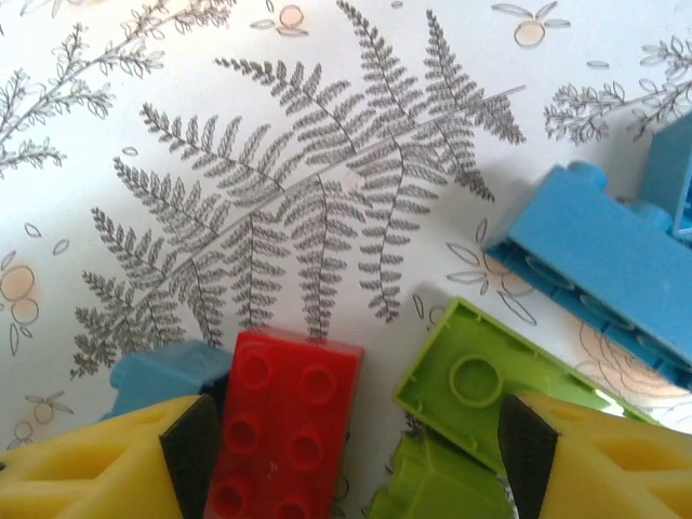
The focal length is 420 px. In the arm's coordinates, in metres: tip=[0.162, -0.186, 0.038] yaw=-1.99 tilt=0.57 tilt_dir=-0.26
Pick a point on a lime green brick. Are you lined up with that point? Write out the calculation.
Lime green brick: at (438, 481)
Where the gripper would land: (363, 397)
Offset right in the image ~ 0.017 m
Offset up in the image ~ -0.014 m
Image right, in the arm's axes = (cos(yaw), sin(yaw)) = (cos(-1.99), sin(-1.99)) = (-0.407, -0.913)
Image up, in the arm's axes = (-sin(yaw), cos(yaw)) = (0.913, -0.407)
Move = offset right * image right + offset up * image up = 0.017 * (-0.407, -0.913) + (-0.014) * (0.913, -0.407) = (-0.020, -0.010) m
Target = tip + move = (0.162, -0.186) + (-0.020, -0.010) = (0.142, -0.196) m
Length of the move = sqrt((-0.020)**2 + (-0.010)**2) = 0.022 m
Lined up (within 0.02 m)? 0.022 >= 0.02, so no
